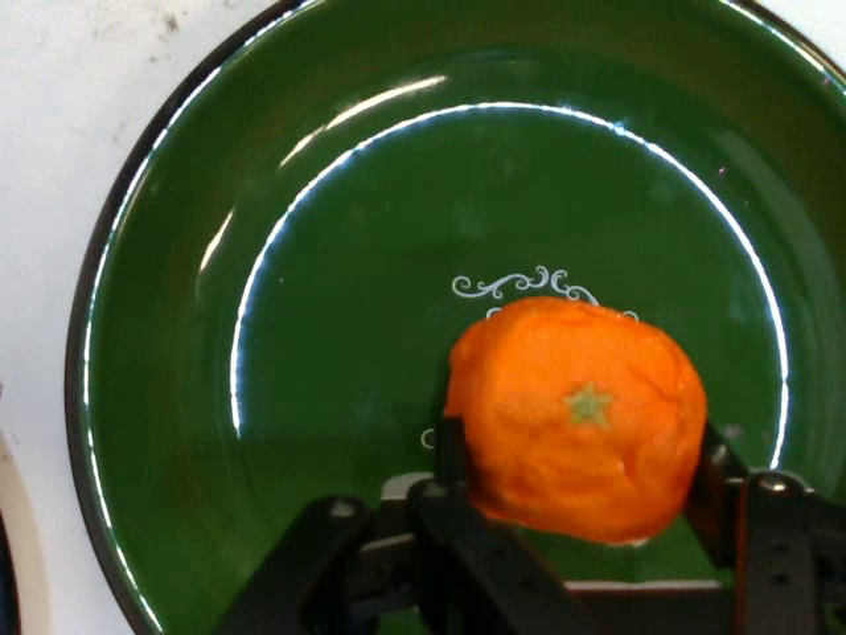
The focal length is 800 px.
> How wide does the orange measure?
5.7 cm
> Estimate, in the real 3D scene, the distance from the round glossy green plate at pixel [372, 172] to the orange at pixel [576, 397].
10.3 cm
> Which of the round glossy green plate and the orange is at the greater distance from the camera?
The round glossy green plate
